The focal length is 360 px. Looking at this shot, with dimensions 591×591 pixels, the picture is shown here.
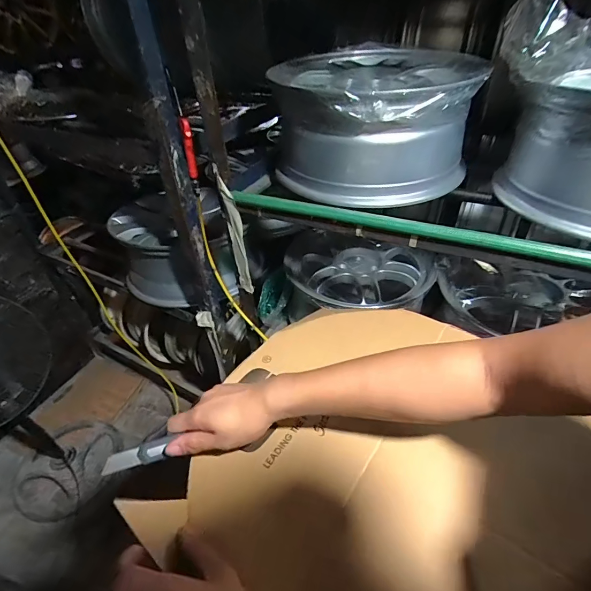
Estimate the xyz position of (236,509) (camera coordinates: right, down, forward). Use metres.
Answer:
(-0.063, 0.229, 0.381)

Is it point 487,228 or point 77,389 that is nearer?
point 487,228

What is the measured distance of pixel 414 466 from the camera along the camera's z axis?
1.353 feet

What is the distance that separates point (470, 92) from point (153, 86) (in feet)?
2.049

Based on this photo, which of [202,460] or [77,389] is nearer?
[202,460]

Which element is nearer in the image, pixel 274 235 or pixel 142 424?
pixel 274 235

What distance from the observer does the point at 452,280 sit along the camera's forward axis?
102.5cm

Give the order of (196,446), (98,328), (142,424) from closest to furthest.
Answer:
(196,446) < (142,424) < (98,328)

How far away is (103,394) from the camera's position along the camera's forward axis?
1.894m

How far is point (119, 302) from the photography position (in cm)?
174.9

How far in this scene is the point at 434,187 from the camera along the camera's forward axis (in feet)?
2.486

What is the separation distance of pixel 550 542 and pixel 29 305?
2.105m

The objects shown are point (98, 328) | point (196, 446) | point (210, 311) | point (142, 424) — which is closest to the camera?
point (196, 446)

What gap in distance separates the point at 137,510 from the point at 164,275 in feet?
3.103

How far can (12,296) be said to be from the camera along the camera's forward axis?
5.304 feet

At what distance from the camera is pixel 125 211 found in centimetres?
133.8

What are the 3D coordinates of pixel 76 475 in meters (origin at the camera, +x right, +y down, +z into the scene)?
(-0.940, 0.772, 1.529)

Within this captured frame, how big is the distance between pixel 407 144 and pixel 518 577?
26.12 inches

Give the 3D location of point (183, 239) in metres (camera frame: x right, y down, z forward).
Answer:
(-0.295, -0.149, 0.941)

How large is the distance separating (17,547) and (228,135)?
6.187ft

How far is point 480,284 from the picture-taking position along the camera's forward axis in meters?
1.006

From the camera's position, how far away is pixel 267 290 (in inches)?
46.47

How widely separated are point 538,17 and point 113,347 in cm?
218.8
